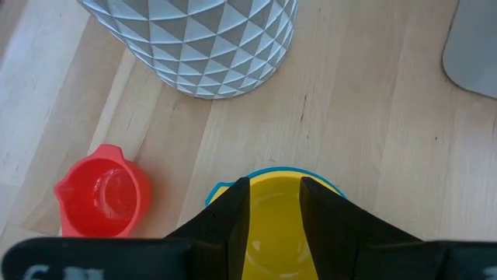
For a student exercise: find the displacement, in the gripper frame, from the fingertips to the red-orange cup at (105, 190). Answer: 12.5 cm to the left, 4.8 cm down, 7.5 cm forward
